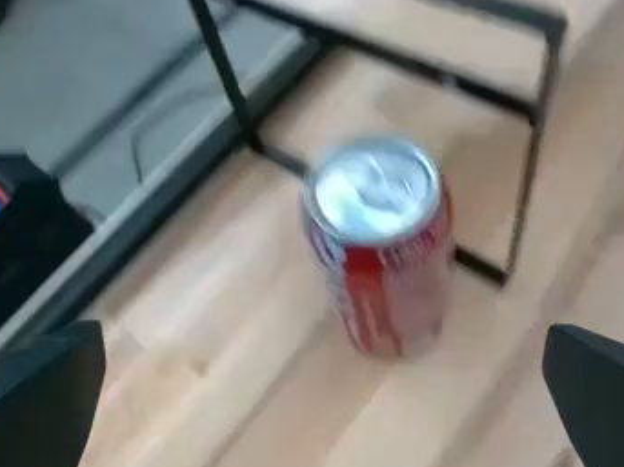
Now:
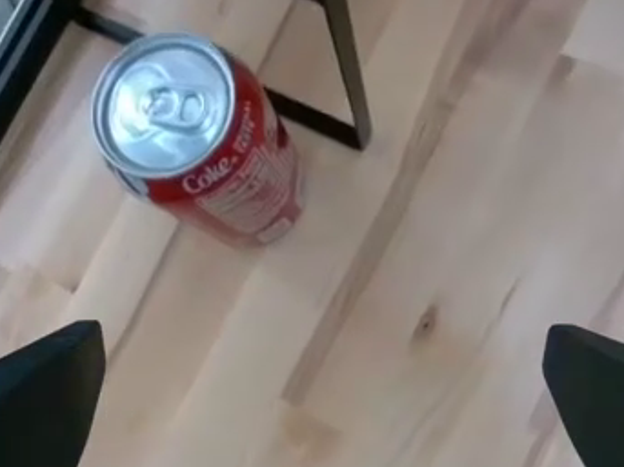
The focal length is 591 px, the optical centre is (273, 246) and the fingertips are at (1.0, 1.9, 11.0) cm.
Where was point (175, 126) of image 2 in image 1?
[381, 205]
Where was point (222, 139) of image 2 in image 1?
[424, 220]
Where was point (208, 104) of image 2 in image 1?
[413, 191]
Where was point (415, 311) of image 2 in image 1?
[551, 450]
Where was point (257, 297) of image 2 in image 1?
[384, 409]
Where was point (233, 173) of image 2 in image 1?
[423, 256]
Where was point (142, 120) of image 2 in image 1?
[352, 196]
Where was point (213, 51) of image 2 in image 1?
[421, 152]
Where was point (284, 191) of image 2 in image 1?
[441, 302]
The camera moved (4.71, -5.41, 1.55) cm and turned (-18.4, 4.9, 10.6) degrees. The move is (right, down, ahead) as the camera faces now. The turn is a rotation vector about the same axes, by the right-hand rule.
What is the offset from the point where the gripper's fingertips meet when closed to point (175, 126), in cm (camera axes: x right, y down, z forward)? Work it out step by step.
Same point in image 1: (381, 205)
Lens distortion: small
Corrected for the turn = (381, 205) rotated by (18.4, -4.9, -10.6) degrees = (308, -11)
Disparity in y = -11 - 126 = -137 px
Pixels from centre = -11 - 246 = -257 px
Depth = (focal length * move down - pixels from centre * move ahead) / disparity = (591 * (-5.41) - (-257) * 1.55) / (-137) = (-3197.31 - (-398.35)) / (-137) = -2798.96 / (-137) = 20.4 cm
Right of the camera = (x - centre x) * depth / focal length = (175 - 273) * 20.4 / 591 = -3.4 cm
Down from the camera = (y - centre y) * depth / focal length = (126 - 246) * 20.4 / 591 = -4.1 cm
Offset = (right, down, depth) - fingertips = (-3.4, -4.1, 20.4) - (1.0, 1.9, 11.0) = (-4.4, -6.0, 9.4) cm
Between the fingers? no
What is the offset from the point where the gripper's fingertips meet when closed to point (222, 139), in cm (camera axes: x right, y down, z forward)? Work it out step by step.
Same point in image 1: (424, 220)
Lens distortion: small
Corrected for the turn = (424, 220) rotated by (18.4, -4.9, -10.6) degrees = (354, -2)
Disparity in y = -2 - 139 = -141 px
Pixels from centre = -2 - 246 = -248 px
Depth = (focal length * move down - pixels from centre * move ahead) / disparity = (591 * (-5.41) - (-248) * 1.55) / (-141) = (-3197.31 - (-384.4)) / (-141) = -2812.91 / (-141) = 19.9 cm
Right of the camera = (x - centre x) * depth / focal length = (222 - 273) * 19.9 / 591 = -1.7 cm
Down from the camera = (y - centre y) * depth / focal length = (139 - 246) * 19.9 / 591 = -3.6 cm
Offset = (right, down, depth) - fingertips = (-1.7, -3.6, 19.9) - (1.0, 1.9, 11.0) = (-2.7, -5.5, 8.9) cm
Between the fingers? no
